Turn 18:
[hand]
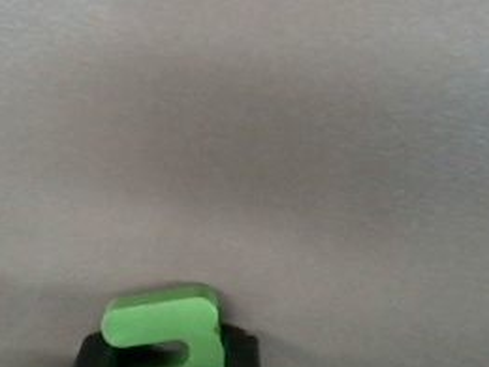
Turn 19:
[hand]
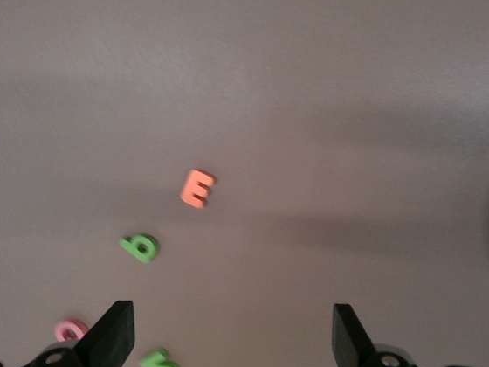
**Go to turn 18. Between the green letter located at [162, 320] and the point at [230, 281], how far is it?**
0.017 m

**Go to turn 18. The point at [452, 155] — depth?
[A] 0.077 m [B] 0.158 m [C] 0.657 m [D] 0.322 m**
[B] 0.158 m

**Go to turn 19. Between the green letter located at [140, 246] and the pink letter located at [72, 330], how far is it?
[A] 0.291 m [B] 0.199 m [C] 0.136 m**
[C] 0.136 m

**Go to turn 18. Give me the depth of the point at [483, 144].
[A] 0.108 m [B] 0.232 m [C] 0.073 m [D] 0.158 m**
[D] 0.158 m

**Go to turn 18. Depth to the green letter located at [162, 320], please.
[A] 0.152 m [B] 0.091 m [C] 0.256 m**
[A] 0.152 m

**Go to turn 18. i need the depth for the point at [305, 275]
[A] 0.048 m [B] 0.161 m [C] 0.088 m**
[B] 0.161 m

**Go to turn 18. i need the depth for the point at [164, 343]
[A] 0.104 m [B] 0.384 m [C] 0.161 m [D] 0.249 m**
[C] 0.161 m

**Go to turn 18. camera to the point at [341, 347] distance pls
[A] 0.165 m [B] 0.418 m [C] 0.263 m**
[A] 0.165 m

